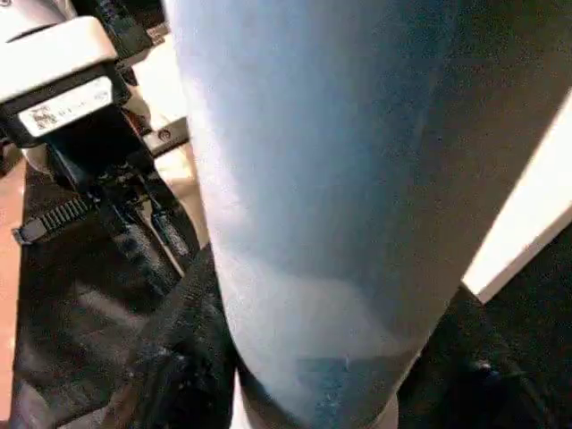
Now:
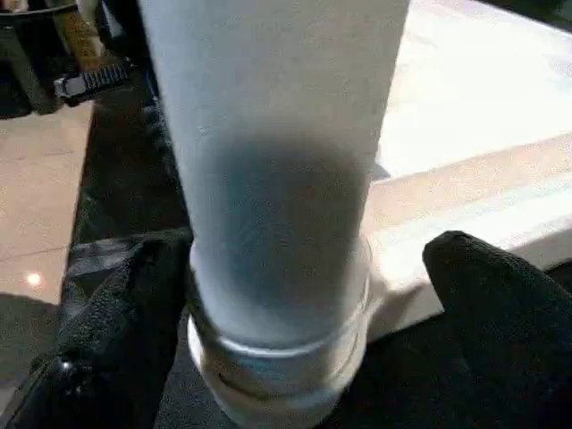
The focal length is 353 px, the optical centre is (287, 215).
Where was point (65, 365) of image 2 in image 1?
on the gripper
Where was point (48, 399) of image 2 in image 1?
on the gripper
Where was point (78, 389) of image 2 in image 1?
on the gripper
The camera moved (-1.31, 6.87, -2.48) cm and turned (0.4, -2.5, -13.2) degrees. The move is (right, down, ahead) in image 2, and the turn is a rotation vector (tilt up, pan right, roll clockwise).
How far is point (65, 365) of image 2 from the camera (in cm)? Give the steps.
In image 1: it moves with the camera, so can't triangulate
Depth ≈ 5.8 cm
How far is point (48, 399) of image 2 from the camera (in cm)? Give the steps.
In image 1: it moves with the camera, so can't triangulate
Depth ≈ 5.4 cm
